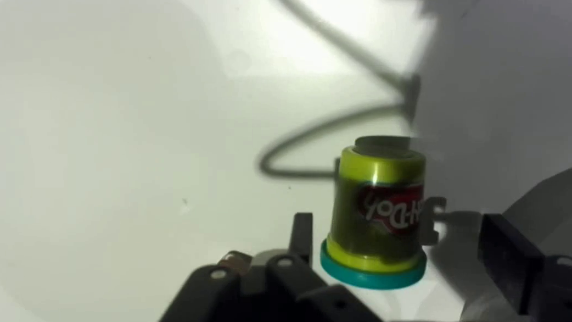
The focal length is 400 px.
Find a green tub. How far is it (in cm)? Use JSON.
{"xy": [380, 215], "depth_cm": 16.7}
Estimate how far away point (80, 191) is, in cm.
25.1
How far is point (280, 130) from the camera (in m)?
0.208
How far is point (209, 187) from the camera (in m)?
0.231
